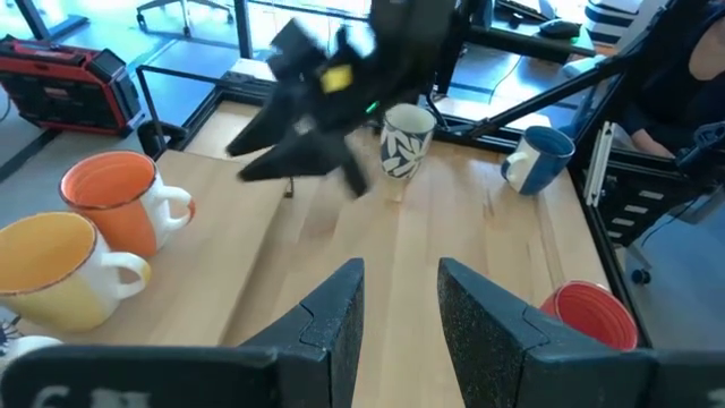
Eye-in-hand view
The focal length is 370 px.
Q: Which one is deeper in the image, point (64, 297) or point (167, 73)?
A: Point (167, 73).
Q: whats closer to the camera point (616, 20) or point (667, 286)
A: Point (667, 286).
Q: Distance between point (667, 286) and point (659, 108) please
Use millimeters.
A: 875mm.
